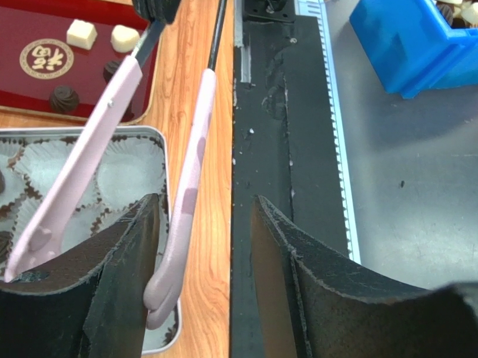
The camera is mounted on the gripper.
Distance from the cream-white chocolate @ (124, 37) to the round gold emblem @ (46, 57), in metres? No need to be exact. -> 0.09 m
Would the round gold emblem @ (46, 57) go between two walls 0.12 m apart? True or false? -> True
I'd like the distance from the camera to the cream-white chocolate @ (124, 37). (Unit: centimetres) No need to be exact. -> 43 cm
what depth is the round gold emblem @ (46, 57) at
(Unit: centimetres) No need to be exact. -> 42 cm
